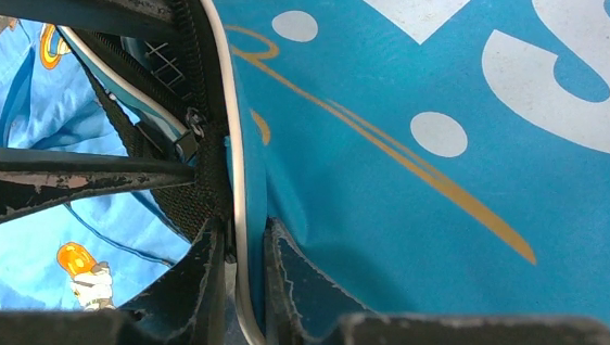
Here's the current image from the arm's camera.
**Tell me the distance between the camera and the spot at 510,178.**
17.1 cm

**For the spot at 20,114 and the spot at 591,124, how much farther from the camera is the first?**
14.2 cm

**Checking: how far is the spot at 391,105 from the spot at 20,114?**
28.5 cm

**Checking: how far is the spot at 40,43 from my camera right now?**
33.2 cm

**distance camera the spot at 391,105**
17.8 cm

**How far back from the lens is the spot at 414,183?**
16.3 cm

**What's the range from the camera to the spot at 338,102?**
17.5 cm

